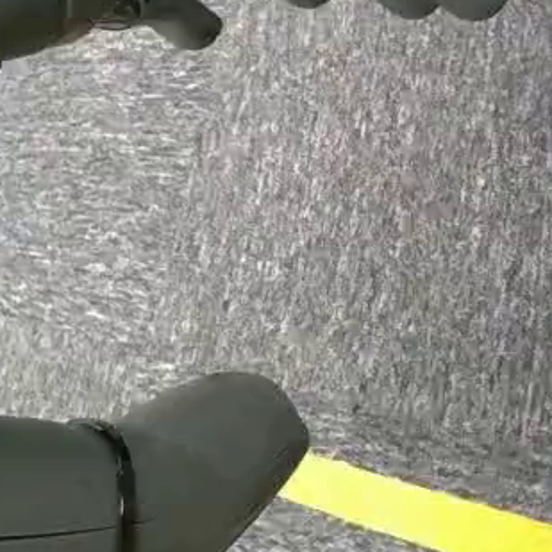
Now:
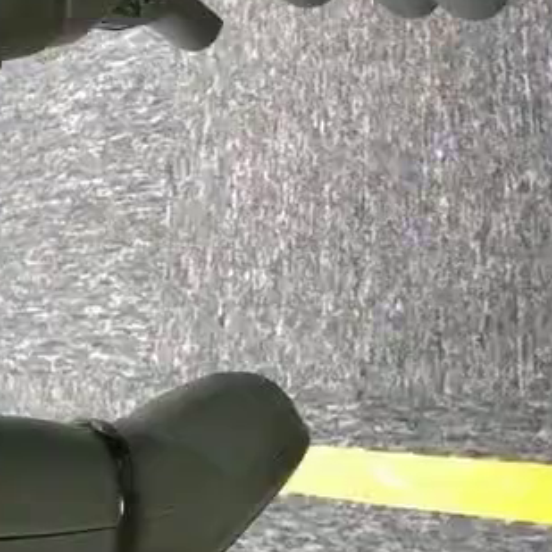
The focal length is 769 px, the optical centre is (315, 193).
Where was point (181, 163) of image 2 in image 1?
[211, 136]
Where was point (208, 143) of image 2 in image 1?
[242, 121]
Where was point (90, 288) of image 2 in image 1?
[97, 244]
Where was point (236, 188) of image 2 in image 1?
[264, 173]
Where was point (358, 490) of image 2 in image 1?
[337, 504]
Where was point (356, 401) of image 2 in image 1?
[351, 414]
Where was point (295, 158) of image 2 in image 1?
[330, 155]
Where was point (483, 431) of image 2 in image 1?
[476, 472]
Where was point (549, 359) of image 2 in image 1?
out of view
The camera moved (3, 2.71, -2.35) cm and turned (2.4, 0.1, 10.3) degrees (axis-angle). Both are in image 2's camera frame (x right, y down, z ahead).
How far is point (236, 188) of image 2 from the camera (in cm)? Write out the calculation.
Same point in image 1: (264, 173)
Lens distortion: small
Without the rotation = (264, 173) rotated by (-2.4, -0.1, -10.3) degrees = (263, 215)
Disparity in x = 263 - 236 = 27 px
Pixels from centre = 263 - 315 = -52 px
Depth = (focal length * move right - pixels from centre * move ahead) / disparity = (769 * 3 - (-52) * (-2.35)) / 27 = (2307 - 122.2) / 27 = 2184.8 / 27 = 80.9 cm
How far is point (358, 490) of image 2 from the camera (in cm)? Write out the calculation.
Same point in image 1: (337, 504)
Lens distortion: small
Without the rotation = (337, 504) rotated by (-2.4, -0.1, -10.3) degrees = (395, 533)
Disparity in y = 533 - 490 = 43 px
Pixels from centre = 533 - 193 = 340 px
Depth = (focal length * move down - pixels from centre * move ahead) / disparity = (769 * 2.71 - 340 * (-2.35)) / 43 = (2083.99 - (-799)) / 43 = 2882.99 / 43 = 67.0 cm
